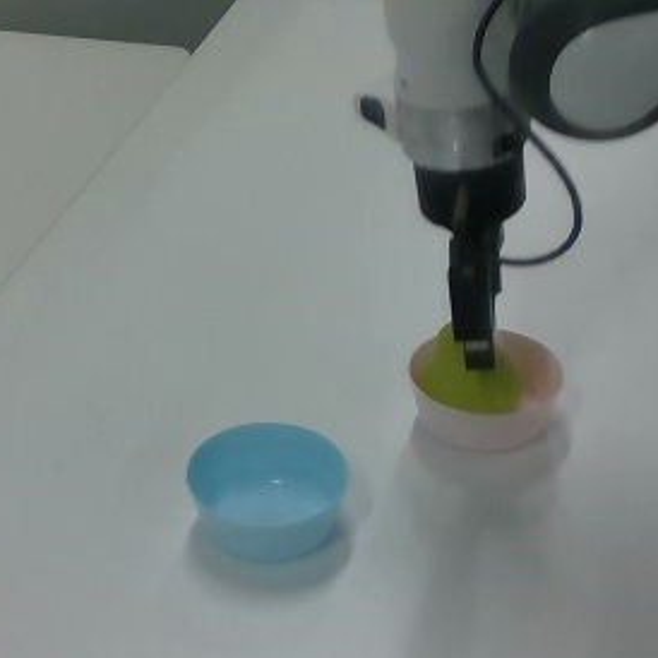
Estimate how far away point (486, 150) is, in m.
0.952
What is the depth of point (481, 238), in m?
1.003
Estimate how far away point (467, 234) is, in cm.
100.1
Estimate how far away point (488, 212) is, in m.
0.990
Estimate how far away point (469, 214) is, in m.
0.991
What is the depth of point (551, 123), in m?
0.853
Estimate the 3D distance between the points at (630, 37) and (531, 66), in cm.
5.7
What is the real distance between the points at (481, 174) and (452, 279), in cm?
7.3
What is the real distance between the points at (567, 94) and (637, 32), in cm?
4.9
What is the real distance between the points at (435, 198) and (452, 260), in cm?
6.0
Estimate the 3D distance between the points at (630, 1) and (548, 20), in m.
0.045
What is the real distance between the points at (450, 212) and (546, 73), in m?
0.182
